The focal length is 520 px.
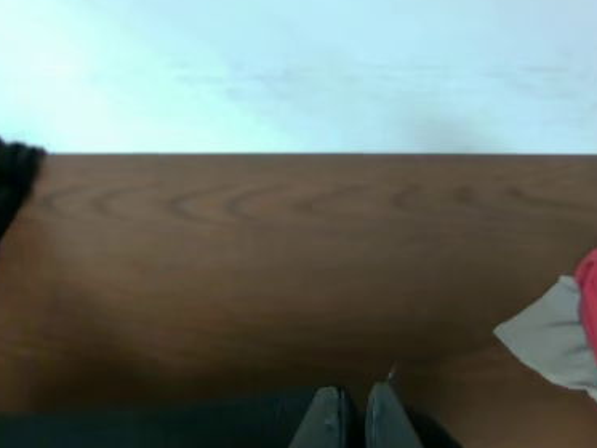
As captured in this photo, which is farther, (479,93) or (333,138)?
(333,138)

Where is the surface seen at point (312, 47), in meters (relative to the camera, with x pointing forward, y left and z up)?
(0.655, -0.020, 0.221)

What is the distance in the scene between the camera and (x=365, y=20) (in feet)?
2.010

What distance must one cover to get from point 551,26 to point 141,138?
0.599 meters

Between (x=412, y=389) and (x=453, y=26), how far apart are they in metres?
0.424

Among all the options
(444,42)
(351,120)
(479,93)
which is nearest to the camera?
(444,42)

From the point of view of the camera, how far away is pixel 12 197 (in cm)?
79.9

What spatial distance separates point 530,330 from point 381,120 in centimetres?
34.8

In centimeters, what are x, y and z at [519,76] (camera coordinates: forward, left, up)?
(63.8, -28.3, 19.0)

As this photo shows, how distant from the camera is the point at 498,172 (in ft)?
2.411

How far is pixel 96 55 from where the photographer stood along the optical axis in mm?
717

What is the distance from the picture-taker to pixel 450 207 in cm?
71.0

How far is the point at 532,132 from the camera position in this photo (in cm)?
70.7

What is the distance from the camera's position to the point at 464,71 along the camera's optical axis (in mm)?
647

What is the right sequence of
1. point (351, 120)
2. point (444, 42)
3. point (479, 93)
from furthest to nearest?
point (351, 120) > point (479, 93) > point (444, 42)

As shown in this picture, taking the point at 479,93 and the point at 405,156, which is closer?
the point at 479,93

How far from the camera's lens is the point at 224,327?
2.134 ft

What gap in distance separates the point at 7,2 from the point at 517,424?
2.520 feet

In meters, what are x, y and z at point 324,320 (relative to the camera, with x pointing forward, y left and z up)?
(0.635, -0.033, -0.119)

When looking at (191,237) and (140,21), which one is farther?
(191,237)

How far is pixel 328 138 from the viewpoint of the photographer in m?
0.776

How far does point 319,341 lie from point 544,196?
37.6cm

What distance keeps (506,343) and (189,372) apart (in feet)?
1.219
